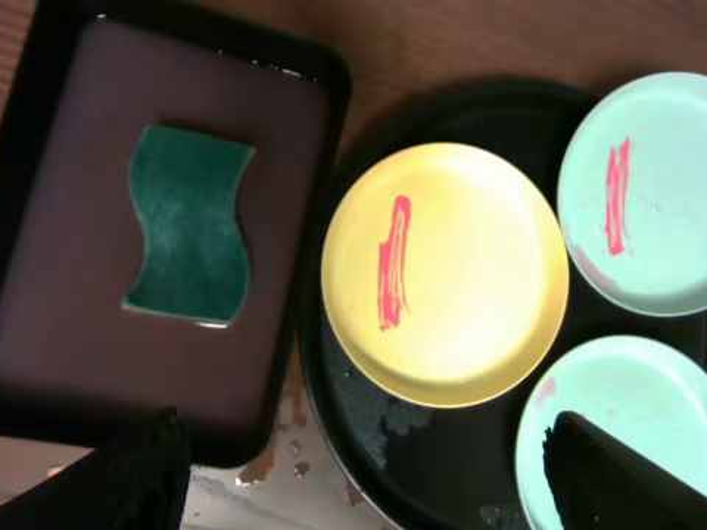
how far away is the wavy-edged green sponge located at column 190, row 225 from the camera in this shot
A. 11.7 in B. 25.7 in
A. 11.7 in
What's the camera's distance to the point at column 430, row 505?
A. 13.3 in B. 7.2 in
A. 13.3 in
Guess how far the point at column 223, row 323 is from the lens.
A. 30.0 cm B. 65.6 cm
A. 30.0 cm
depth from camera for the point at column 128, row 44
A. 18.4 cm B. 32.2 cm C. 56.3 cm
B. 32.2 cm
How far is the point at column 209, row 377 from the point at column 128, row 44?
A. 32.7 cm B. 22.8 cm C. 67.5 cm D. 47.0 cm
B. 22.8 cm
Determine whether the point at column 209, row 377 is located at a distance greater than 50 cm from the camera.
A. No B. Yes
A. No
